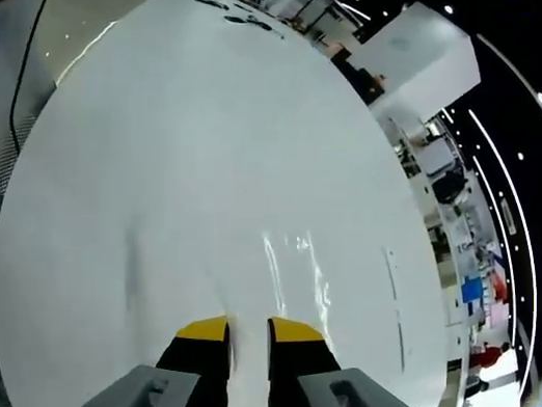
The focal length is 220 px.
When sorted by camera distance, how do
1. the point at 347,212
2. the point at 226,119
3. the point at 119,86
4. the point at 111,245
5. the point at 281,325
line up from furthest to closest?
the point at 347,212 → the point at 226,119 → the point at 119,86 → the point at 111,245 → the point at 281,325

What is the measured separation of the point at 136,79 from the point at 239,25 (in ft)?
1.98

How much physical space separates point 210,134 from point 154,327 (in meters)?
0.22

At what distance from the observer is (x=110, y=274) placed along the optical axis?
0.403ft

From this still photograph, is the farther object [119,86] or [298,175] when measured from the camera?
[298,175]

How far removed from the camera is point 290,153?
0.34 metres

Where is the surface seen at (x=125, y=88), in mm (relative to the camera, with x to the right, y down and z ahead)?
(-175, -146, 199)

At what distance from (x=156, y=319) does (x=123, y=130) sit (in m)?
0.18

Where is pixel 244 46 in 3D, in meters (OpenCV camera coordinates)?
(-0.059, -0.427, 0.477)

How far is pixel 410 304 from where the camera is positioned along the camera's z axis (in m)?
0.40

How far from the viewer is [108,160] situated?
0.514ft

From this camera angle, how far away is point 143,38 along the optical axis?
26.2cm

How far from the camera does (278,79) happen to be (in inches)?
18.56

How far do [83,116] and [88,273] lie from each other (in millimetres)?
162

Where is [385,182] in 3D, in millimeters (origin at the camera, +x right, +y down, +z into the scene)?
(355, -67, 608)

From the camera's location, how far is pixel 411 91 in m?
2.02

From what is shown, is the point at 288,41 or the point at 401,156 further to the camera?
the point at 401,156

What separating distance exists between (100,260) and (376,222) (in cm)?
46.9

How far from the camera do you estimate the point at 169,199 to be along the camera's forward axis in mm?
182

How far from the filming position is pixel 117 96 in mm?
188

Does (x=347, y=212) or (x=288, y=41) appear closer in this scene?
(x=347, y=212)

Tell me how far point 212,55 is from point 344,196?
0.38 m

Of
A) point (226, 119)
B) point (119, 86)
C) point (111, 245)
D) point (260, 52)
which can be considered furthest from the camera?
point (260, 52)
